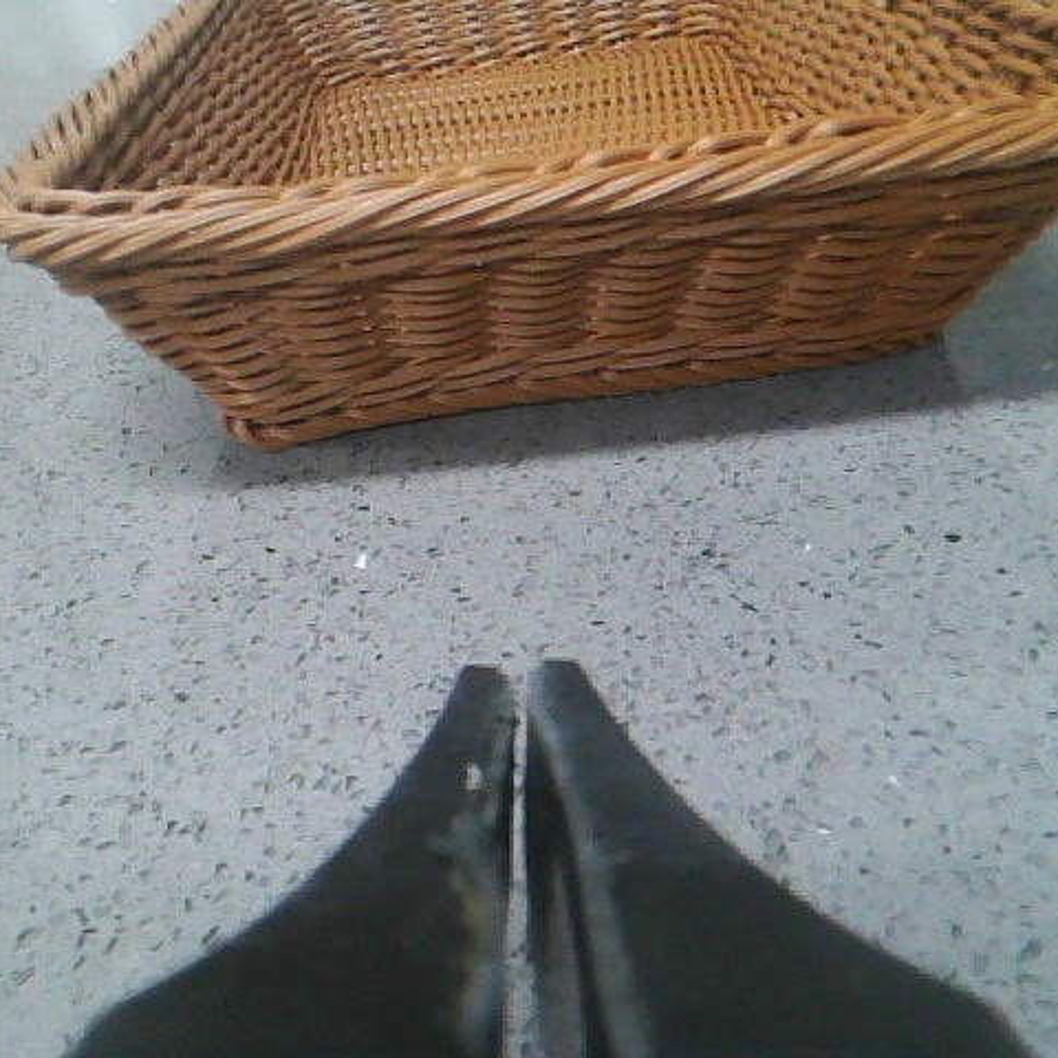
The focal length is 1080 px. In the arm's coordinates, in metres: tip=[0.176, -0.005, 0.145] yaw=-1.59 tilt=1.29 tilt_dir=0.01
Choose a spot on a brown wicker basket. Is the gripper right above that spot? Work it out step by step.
Brown wicker basket: pixel (576, 245)
Spot straight below the gripper: (528, 1000)
Gap right in the image ~ 0.014 m
Gap up in the image ~ 0.120 m
Image right, in the arm's axes = (cos(yaw), sin(yaw)) = (cos(-1.59), sin(-1.59)) = (-0.019, -1.000)
Image up, in the arm's axes = (-sin(yaw), cos(yaw)) = (1.000, -0.019)
Move = gap right * image right + gap up * image up = 0.014 * (-0.019, -1.000) + 0.120 * (1.000, -0.019) = (0.120, -0.016) m
New position = tip + move = (0.176, -0.005) + (0.120, -0.016) = (0.296, -0.021) m
Distance to move = sqrt(0.120**2 + (-0.016)**2) = 0.121 m
Lined up (within 0.02 m)? 0.121 >= 0.02, so no
